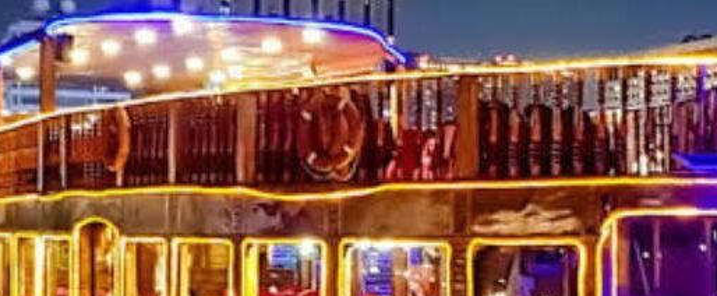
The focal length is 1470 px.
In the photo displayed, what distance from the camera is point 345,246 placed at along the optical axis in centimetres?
1159

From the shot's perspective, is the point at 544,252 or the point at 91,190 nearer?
the point at 544,252

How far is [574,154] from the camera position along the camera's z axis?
10.6 meters

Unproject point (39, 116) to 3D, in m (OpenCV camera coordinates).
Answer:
(-3.45, -0.34, 15.89)

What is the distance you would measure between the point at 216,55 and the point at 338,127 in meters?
5.52

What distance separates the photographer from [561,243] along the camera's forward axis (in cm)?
1049

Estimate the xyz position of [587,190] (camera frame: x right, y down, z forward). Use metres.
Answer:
(1.62, 0.30, 10.42)

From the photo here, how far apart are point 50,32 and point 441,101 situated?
5.61 meters

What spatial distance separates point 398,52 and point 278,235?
468 centimetres

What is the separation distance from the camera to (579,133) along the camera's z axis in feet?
34.7

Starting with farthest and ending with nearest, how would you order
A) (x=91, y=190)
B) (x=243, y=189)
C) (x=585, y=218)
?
(x=91, y=190)
(x=243, y=189)
(x=585, y=218)

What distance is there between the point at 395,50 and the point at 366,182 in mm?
4821

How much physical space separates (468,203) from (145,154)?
13.1ft

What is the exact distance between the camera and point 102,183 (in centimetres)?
1437

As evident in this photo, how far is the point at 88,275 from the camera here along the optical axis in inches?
591

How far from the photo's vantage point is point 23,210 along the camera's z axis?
16.6m

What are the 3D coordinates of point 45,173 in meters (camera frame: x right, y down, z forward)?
(-3.37, 0.28, 15.80)

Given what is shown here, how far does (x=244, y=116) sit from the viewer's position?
40.4ft

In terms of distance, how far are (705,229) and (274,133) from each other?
3535mm

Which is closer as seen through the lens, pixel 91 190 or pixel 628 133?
pixel 628 133

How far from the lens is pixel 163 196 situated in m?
13.2

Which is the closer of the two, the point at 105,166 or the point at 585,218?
the point at 585,218

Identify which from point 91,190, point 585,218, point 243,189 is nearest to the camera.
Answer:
point 585,218
